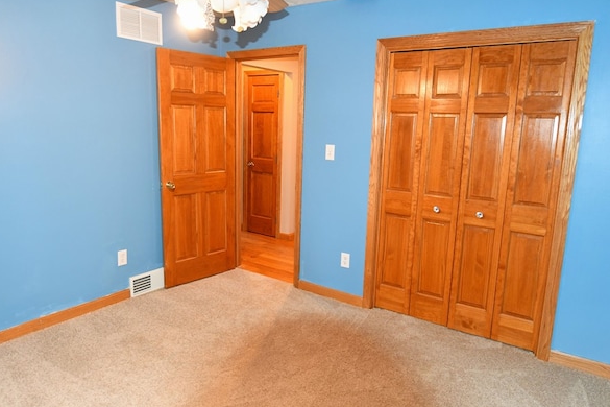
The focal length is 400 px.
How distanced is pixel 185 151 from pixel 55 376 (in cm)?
188

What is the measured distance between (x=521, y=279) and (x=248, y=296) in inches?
82.9

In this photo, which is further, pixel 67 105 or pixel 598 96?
pixel 67 105

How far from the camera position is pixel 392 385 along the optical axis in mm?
2331

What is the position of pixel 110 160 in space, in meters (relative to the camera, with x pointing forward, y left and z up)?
(3.09, 1.48, 0.33)

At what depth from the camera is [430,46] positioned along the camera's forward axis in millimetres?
2790

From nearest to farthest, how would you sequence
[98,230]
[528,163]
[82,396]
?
1. [82,396]
2. [528,163]
3. [98,230]

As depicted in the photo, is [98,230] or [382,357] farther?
[98,230]

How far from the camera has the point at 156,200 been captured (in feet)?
11.4

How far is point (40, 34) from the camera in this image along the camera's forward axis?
2.59 m

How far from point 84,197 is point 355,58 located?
2268mm

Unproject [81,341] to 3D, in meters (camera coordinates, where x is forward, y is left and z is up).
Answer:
(2.69, 1.47, -0.91)

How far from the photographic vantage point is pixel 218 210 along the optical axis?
3.85 meters

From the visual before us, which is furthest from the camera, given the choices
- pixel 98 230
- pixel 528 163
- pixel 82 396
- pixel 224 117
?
pixel 224 117

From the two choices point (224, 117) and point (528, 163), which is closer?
point (528, 163)

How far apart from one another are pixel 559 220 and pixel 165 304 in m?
2.90

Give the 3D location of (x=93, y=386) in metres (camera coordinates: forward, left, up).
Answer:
(2.26, 1.17, -1.01)

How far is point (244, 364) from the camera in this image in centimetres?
250

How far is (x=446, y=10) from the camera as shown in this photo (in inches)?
106

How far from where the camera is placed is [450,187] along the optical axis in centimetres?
287

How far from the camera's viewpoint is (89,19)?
282 cm

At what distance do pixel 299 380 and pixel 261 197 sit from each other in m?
3.33

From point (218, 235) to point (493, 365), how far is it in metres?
2.53
